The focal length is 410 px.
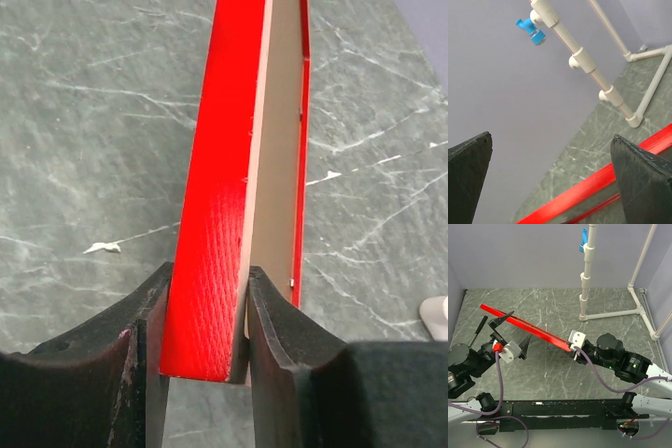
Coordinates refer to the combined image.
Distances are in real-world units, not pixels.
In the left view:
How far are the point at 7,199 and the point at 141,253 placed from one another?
13.8 cm

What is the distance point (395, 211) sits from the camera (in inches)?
20.99

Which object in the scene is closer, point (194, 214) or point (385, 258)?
point (194, 214)

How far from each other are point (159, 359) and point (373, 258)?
0.440 m

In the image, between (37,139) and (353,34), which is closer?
(37,139)

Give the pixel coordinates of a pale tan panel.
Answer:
(277, 140)

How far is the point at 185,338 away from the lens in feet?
0.372

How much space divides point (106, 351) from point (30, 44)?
488 millimetres

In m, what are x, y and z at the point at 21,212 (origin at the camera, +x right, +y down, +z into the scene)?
(-0.196, -0.011, 0.393)

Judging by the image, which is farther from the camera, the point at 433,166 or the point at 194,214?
the point at 433,166

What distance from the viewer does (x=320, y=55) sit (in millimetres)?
587

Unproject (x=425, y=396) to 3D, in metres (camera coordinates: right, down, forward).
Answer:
(0.015, 0.013, 0.031)

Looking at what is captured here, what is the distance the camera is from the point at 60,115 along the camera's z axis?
0.437 meters

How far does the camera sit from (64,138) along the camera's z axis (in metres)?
0.430

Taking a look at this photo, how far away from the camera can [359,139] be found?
21.86 inches

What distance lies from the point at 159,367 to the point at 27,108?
406mm

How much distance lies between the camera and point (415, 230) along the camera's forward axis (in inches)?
20.96

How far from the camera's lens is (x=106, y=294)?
1.286 ft
